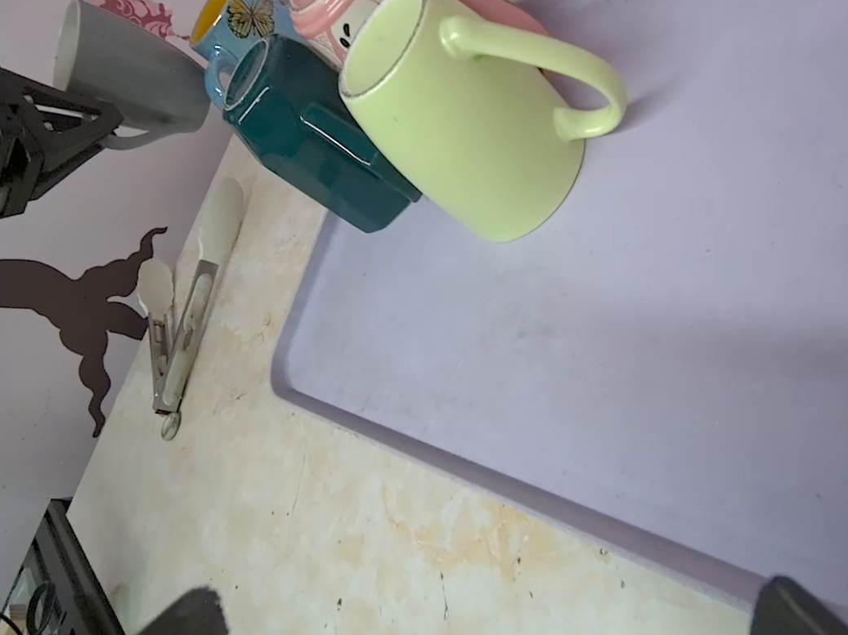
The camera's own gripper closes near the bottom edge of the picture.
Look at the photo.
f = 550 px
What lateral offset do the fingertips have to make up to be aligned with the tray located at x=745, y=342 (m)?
0.091 m right.
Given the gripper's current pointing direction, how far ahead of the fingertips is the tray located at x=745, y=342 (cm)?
11.0 cm.
